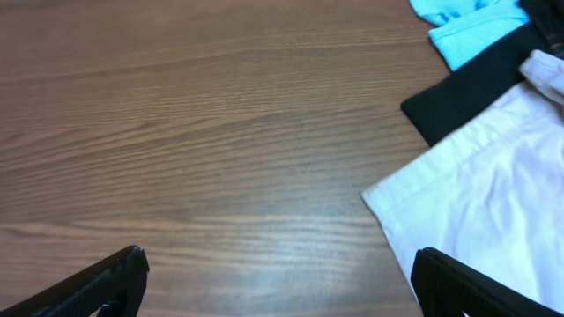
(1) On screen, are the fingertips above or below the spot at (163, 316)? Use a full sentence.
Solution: The fingertips appear above the spot at (163, 316) in the photo.
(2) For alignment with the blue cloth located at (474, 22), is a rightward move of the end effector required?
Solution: Yes
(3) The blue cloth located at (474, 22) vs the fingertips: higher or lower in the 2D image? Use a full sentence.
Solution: The blue cloth located at (474, 22) is higher in the 2D image.
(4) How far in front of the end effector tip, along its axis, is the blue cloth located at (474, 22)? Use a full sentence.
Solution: Depth-wise, along the approach, the blue cloth located at (474, 22) lies in front of the fingers by 29.2 centimeters.
